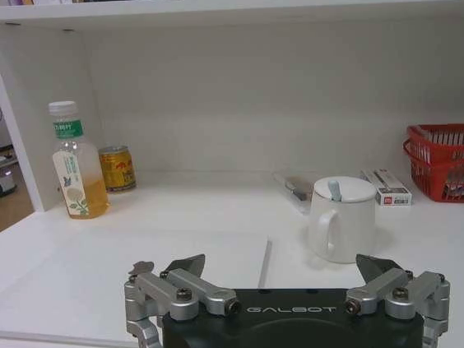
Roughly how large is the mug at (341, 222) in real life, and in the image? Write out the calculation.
Actual size ≈ 12.2 cm
Opposite edges: (340, 263), (343, 176)
Apparent size = √((343 − 340)² + (263 − 176)²) = 87 px
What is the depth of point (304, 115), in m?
0.73
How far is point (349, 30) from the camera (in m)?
0.66
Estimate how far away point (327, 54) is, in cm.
68.1
